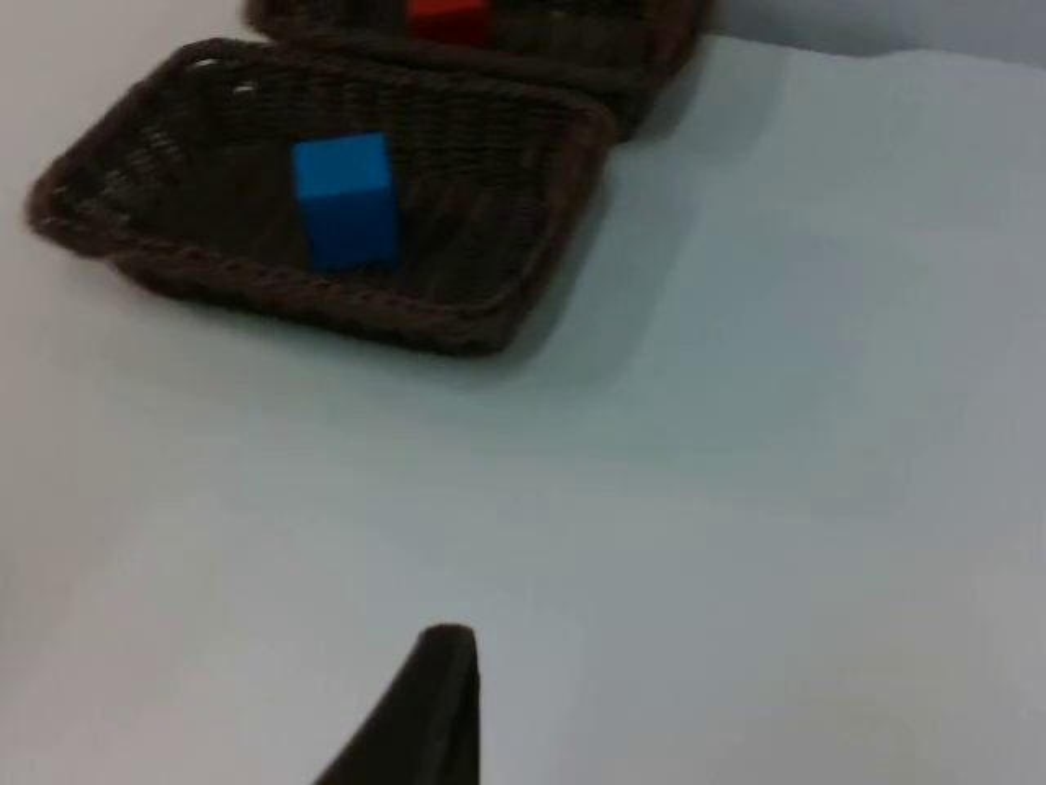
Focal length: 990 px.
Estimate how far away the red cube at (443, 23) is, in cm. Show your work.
Real size ≈ 5.0 cm
Edges: (411, 23), (489, 23)
Size in the image = 489 - 411 = 78 px
Distance from the camera = focal length * real size / size in the image = 990 * 5.0 / 78 = 63.5 cm
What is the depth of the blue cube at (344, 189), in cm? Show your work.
Real size ≈ 6.9 cm
Edges: (336, 139), (356, 265)
Size in the image = sqrt((356 - 336)^2 + (265 - 139)^2) = 128 px
Distance from the camera = focal length * real size / size in the image = 990 * 6.9 / 128 = 53.4 cm
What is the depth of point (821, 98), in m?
0.663
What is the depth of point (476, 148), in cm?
59.8
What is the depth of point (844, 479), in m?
0.468
